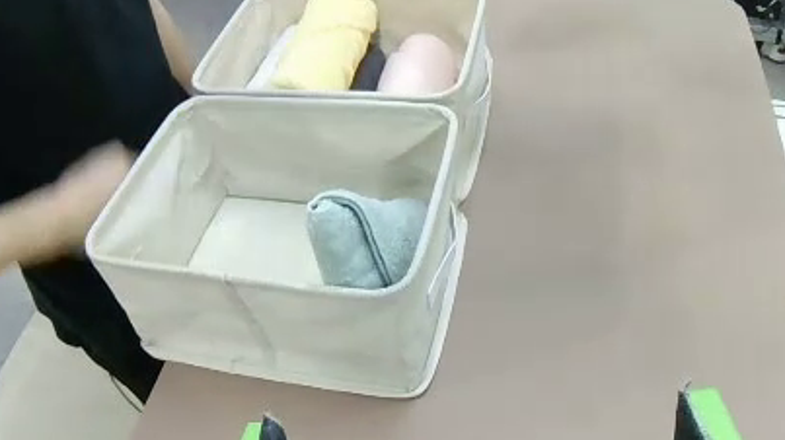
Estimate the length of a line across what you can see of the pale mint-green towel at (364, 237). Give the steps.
Physical size ≈ 6.4 cm
Edge pixels: (358, 286), (369, 199)
Apparent size = √((369 - 358)² + (286 - 199)²) = 88 px
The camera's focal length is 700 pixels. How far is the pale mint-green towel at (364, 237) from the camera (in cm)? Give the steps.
Distance = focal length × physical size / apparent size = 700 × 6.4 / 88 = 50.9 cm
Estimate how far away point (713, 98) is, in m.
0.81
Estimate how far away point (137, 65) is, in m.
0.65
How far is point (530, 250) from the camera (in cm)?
67.6
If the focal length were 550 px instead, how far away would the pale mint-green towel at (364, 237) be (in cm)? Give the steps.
Distance = focal length × physical size / apparent size = 550 × 6.4 / 88 = 40.0 cm
